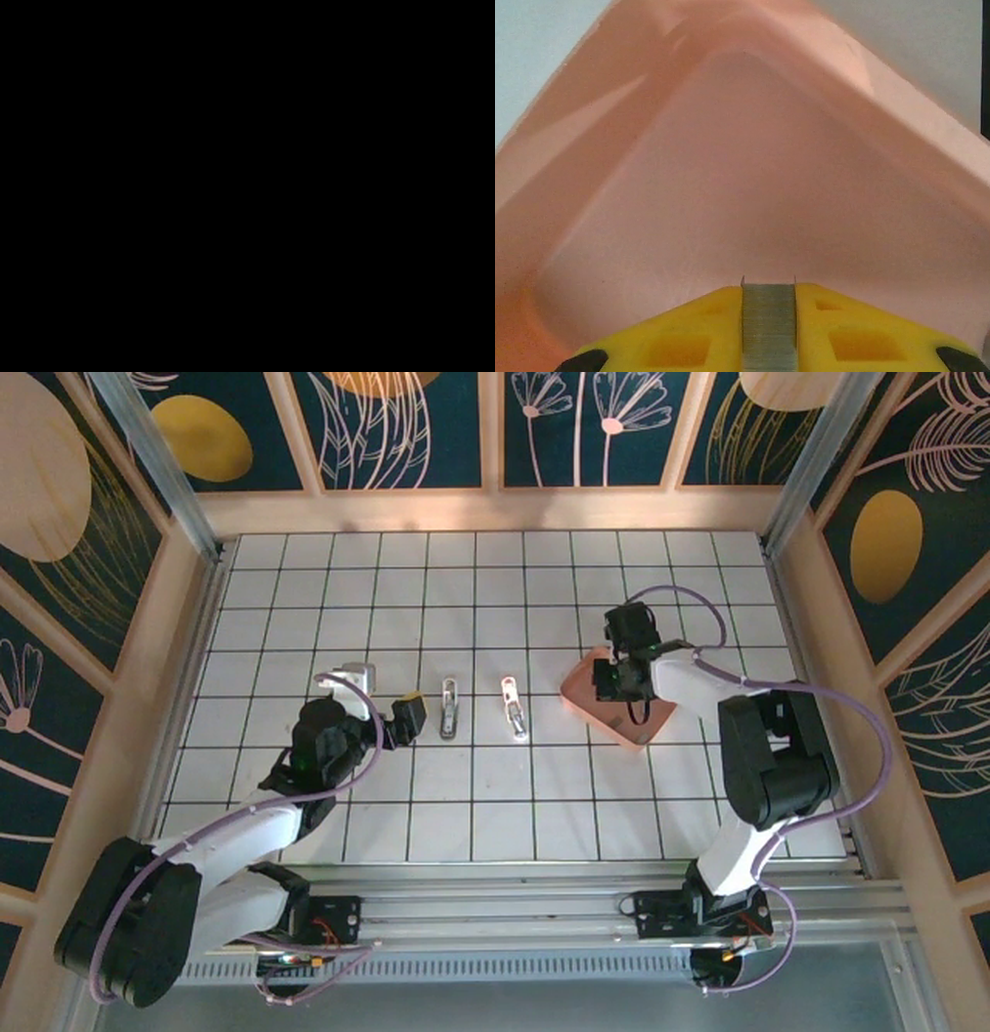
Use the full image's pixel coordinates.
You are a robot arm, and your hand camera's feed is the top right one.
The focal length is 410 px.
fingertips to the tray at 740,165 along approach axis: 4.1 cm
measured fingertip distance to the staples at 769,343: 0.8 cm
